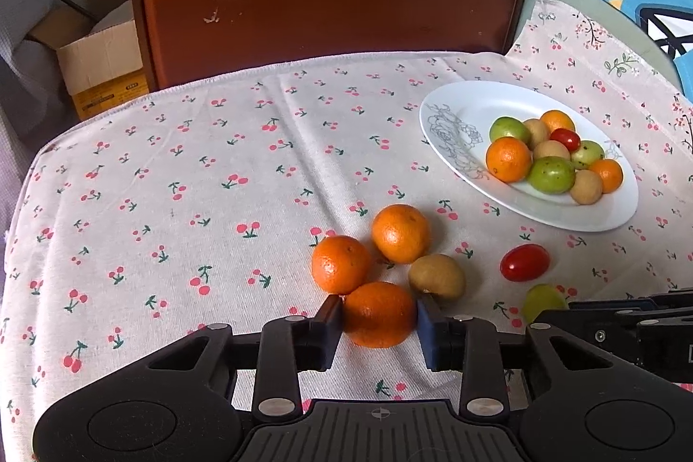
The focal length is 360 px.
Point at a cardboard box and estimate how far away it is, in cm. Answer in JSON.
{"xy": [101, 67], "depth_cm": 31.3}
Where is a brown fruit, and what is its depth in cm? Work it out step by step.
Location: (438, 274)
Opposite edges: (411, 266), (465, 285)
Span in pixels = √((465 - 411)² + (285 - 266)²) = 57 px
Real span ≈ 2.8 cm
Distance from the camera = focal length · real span / span in pixels = 360 · 2.8 / 57 = 17.7 cm
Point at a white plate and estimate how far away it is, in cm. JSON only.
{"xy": [459, 112], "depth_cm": 30.0}
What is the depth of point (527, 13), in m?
0.399
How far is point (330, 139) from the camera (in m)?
0.260
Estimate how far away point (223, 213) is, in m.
0.202
